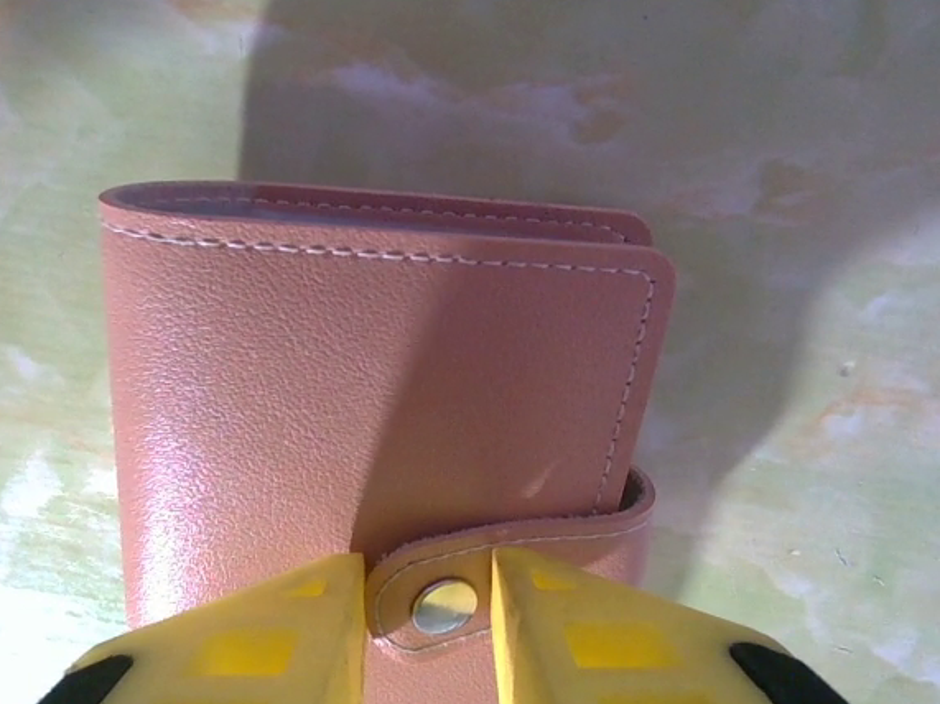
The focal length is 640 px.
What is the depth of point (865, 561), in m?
0.11
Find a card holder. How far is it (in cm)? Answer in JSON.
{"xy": [400, 379], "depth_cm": 8.2}
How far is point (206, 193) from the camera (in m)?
0.09
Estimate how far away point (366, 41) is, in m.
0.09
